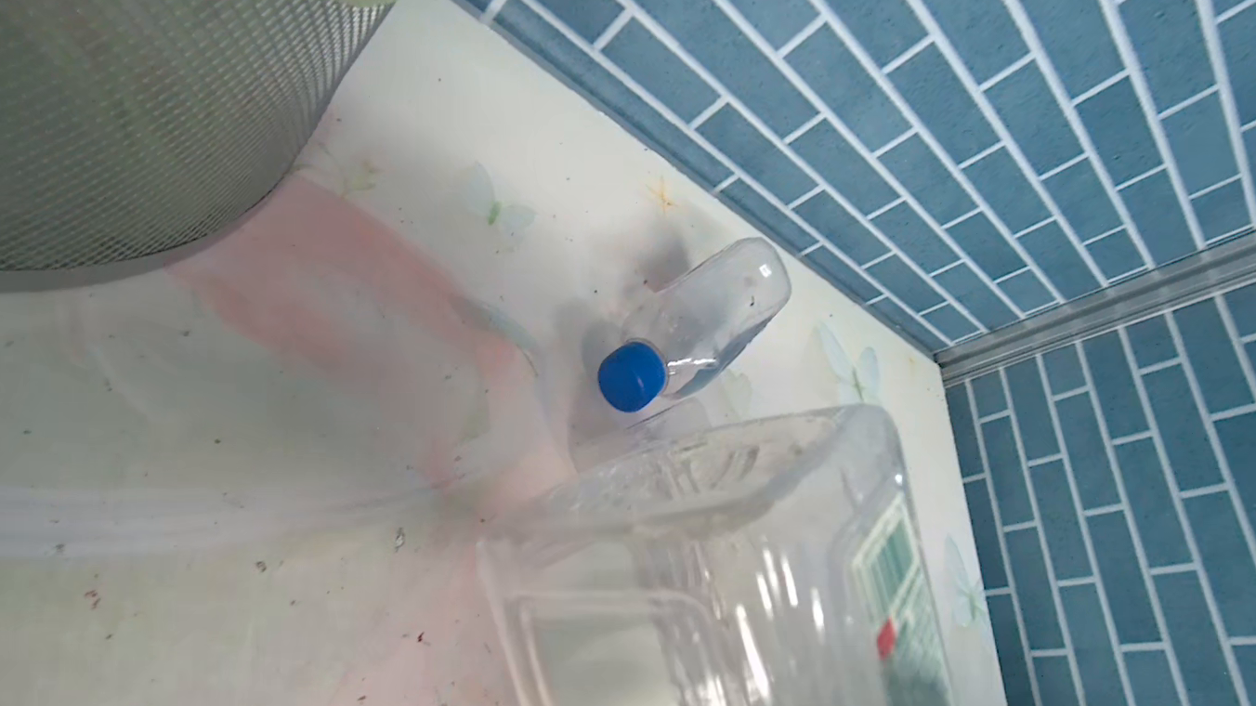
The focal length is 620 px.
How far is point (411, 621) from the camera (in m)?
0.242
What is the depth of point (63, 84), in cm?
12.6
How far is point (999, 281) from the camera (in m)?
0.665
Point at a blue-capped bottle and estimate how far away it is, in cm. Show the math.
Pixel: (698, 322)
Opposite edges: (659, 290), (727, 364)
Size in the image = sqrt((727 - 659)^2 + (364 - 290)^2) = 100 px
Actual size: about 5.4 cm
Depth = focal length * actual size / size in the image = 620 * 5.4 / 100 = 33.5 cm
